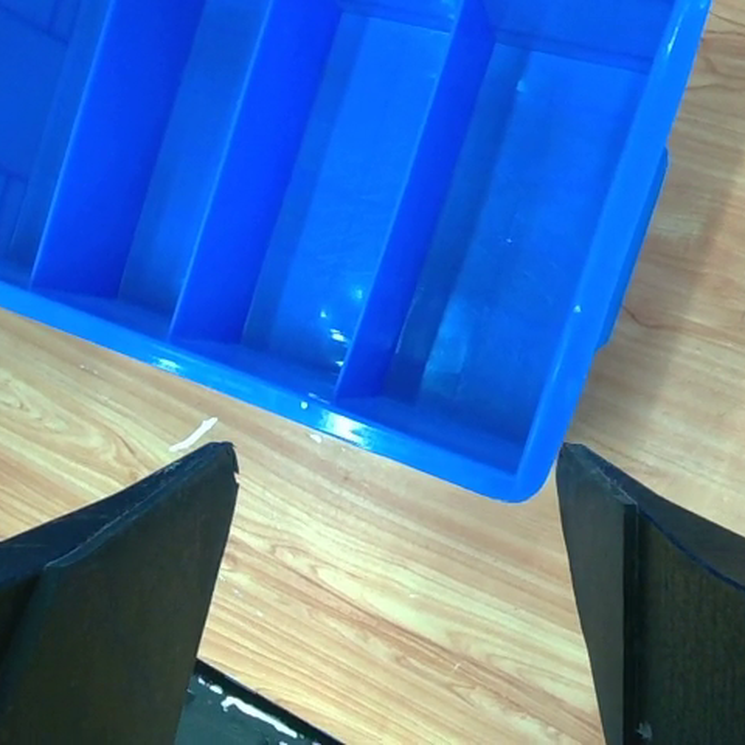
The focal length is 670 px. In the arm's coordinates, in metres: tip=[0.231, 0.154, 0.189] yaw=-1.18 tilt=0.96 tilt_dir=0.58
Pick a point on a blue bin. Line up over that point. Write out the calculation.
Blue bin: pixel (309, 194)
Where the gripper would land: (492, 436)
Gap right in the image ≈ -0.097 m
Gap up in the image ≈ 0.121 m
Image right, in the arm's axes = (cos(yaw), sin(yaw)) = (cos(-1.18), sin(-1.18)) = (0.381, -0.925)
Image up, in the arm's axes = (-sin(yaw), cos(yaw)) = (0.925, 0.381)
Move = gap right · image right + gap up · image up = -0.097 · (0.381, -0.925) + 0.121 · (0.925, 0.381) = (0.075, 0.136) m
Goal = tip + move = (0.231, 0.154) + (0.075, 0.136) = (0.306, 0.290) m
Length of the move = √(0.075² + 0.136²) = 0.155 m
Lined up to begin with (within 0.02 m)? 0.155 ≥ 0.02, so no
